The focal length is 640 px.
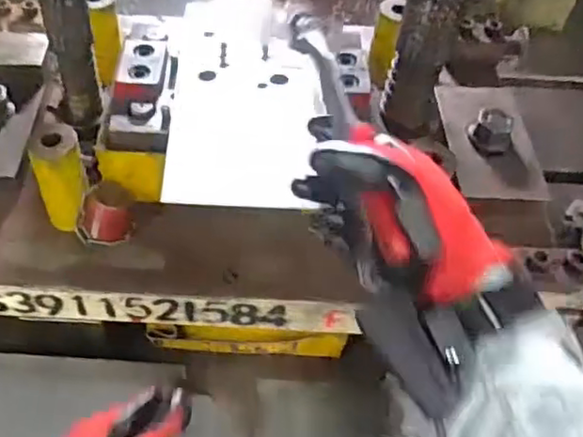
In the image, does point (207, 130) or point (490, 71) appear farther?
point (490, 71)

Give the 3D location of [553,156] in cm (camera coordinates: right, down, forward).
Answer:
(37.8, -9.1, 98.6)

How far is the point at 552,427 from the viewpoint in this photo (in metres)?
0.332

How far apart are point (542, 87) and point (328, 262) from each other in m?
0.608

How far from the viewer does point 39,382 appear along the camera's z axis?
606 millimetres

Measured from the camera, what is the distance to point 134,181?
0.560 meters

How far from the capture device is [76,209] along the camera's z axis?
0.526 meters

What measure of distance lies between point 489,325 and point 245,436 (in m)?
0.312

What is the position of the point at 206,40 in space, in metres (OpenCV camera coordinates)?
(-0.083, -0.169, 0.603)

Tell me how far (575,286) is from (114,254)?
38.3 cm

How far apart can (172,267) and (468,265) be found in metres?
0.281

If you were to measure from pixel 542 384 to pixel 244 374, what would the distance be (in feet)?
1.081

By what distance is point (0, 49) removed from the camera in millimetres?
631

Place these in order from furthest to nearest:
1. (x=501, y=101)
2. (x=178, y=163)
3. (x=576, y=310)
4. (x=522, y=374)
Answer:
(x=501, y=101) → (x=576, y=310) → (x=178, y=163) → (x=522, y=374)

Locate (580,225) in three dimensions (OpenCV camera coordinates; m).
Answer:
(0.327, 0.008, 0.774)

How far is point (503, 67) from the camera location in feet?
2.496

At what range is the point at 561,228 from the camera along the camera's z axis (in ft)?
2.511

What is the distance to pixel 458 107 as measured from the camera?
0.676 m

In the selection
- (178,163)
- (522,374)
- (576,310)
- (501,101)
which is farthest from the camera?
(501,101)

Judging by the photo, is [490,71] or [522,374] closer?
[522,374]

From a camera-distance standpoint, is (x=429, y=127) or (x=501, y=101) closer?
(x=429, y=127)

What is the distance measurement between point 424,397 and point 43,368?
41.3cm

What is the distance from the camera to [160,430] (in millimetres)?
382
